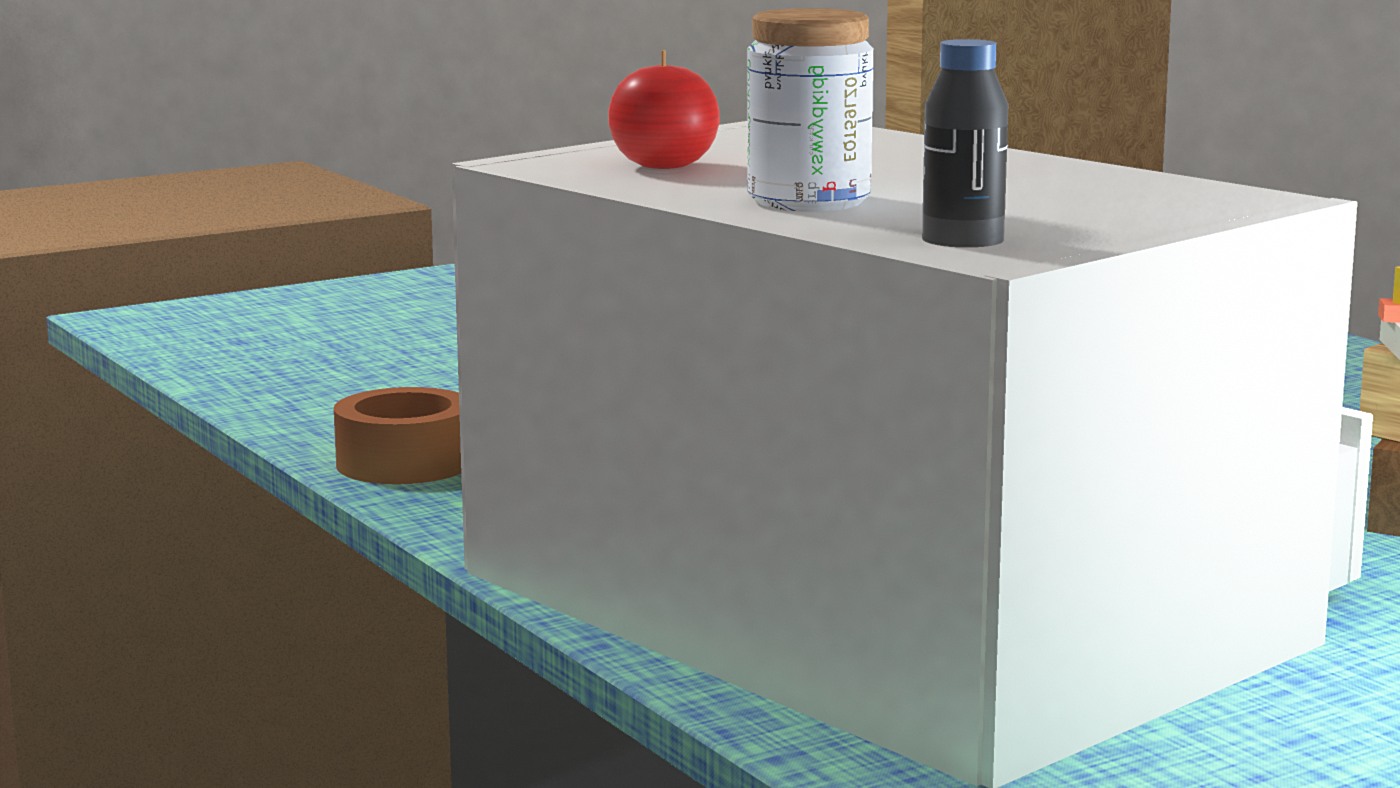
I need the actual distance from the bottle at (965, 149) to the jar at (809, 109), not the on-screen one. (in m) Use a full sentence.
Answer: Taking depth into account, the bottle at (965, 149) and the jar at (809, 109) are 0.13m apart.
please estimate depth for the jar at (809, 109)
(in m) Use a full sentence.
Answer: The range from the camera to the jar at (809, 109) is 1.34m.
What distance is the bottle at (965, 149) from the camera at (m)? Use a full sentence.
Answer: Relative to the camera, the bottle at (965, 149) sits at a depth of 1.25m.
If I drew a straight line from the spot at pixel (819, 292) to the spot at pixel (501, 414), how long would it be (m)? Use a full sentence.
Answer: The Euclidean distance from the spot at pixel (819, 292) to the spot at pixel (501, 414) measures 0.32m.
